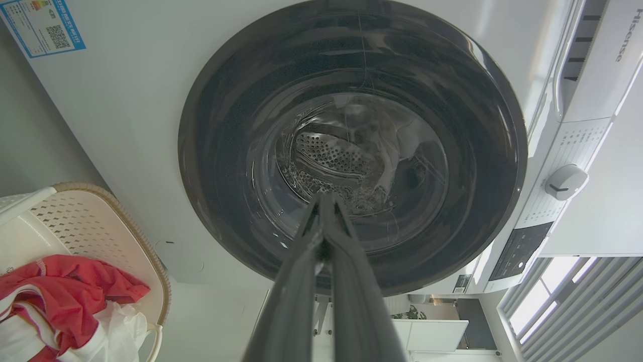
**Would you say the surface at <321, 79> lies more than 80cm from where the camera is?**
No

